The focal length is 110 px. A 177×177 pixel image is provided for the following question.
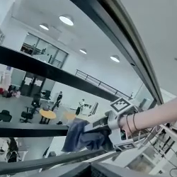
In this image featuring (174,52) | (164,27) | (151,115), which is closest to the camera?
(151,115)

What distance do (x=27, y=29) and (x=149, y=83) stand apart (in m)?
8.211

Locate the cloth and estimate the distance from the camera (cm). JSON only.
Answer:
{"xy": [75, 136], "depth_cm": 37.2}

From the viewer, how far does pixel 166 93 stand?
570.9 cm

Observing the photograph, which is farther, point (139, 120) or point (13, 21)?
point (13, 21)

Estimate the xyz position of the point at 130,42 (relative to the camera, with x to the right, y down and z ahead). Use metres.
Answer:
(0.150, -0.171, 0.369)

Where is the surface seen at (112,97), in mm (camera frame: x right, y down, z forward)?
(101, 36, 448)

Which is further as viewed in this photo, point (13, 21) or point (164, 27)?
point (13, 21)

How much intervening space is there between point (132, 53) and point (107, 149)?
1.257 ft

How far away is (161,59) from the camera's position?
4.049m

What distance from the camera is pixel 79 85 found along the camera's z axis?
0.316 metres

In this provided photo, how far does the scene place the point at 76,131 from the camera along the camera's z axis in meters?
0.377

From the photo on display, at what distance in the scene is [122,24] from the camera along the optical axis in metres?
0.307

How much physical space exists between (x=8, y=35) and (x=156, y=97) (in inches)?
319.94

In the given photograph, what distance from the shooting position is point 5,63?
0.182m

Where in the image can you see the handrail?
(94, 4)

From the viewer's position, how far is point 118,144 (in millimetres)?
287

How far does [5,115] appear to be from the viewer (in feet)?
11.138

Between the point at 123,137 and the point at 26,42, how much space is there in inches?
336.88
